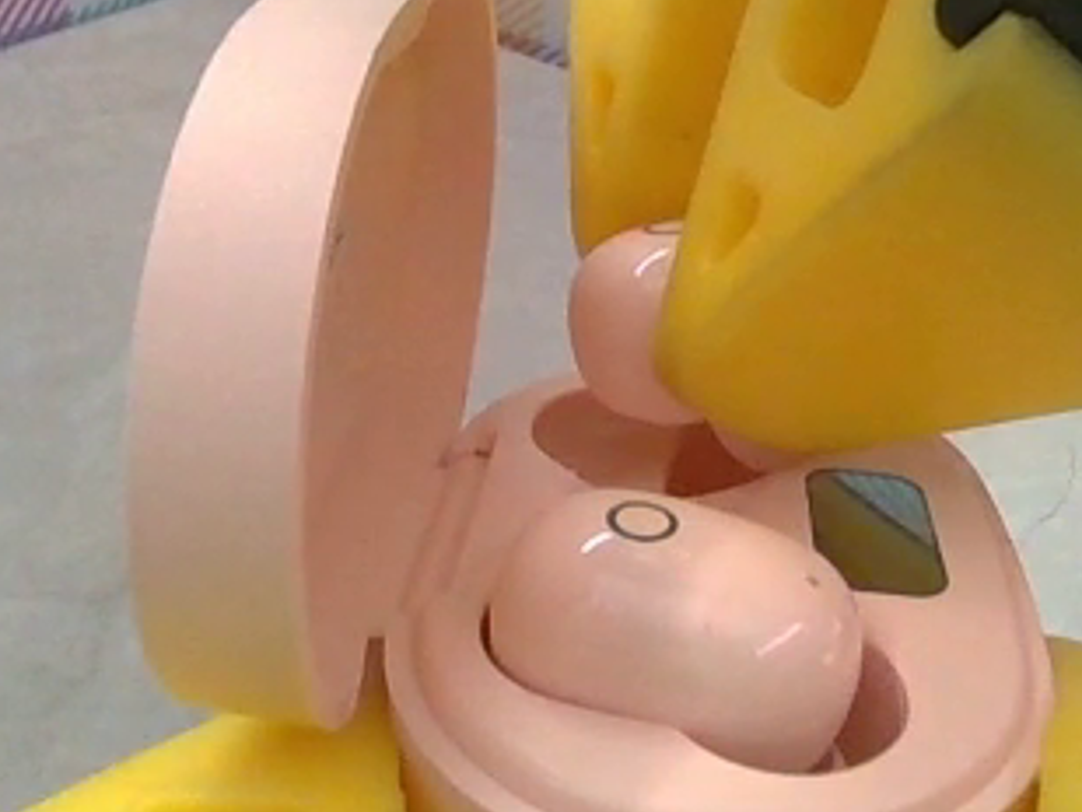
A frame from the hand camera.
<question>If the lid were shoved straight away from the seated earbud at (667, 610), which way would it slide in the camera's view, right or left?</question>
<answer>left</answer>
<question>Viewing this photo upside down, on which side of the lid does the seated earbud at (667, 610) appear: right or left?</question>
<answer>left</answer>
